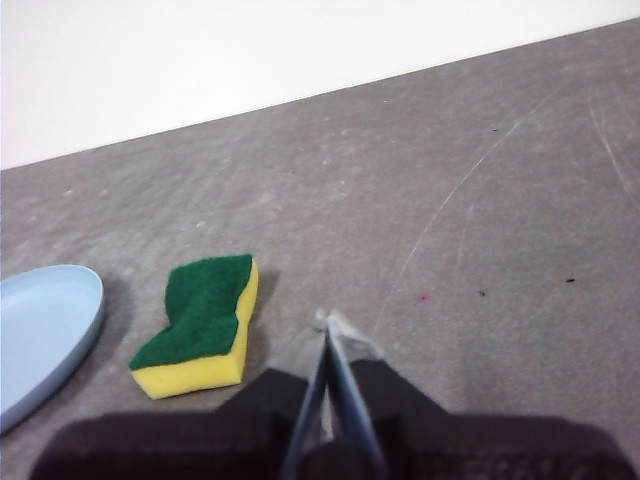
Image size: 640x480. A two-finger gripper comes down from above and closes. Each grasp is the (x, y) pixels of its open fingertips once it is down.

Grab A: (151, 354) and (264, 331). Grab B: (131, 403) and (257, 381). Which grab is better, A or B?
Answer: A

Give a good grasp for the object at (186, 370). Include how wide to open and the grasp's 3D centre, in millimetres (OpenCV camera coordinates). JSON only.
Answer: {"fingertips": [[160, 323], [267, 299]], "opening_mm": 84, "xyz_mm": [-85, 54, 335]}

